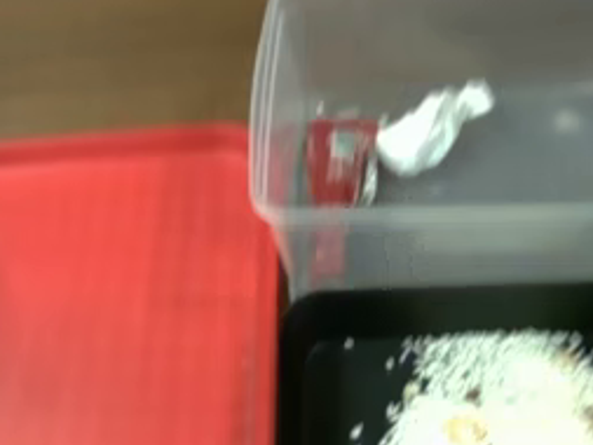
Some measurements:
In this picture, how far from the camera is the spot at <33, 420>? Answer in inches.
16.9

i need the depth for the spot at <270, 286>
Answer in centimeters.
45.3

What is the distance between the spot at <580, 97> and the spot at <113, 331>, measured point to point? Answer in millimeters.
340

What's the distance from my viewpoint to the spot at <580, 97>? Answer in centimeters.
51.8

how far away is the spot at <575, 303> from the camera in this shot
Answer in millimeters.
409

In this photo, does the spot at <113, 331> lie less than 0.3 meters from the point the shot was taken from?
no

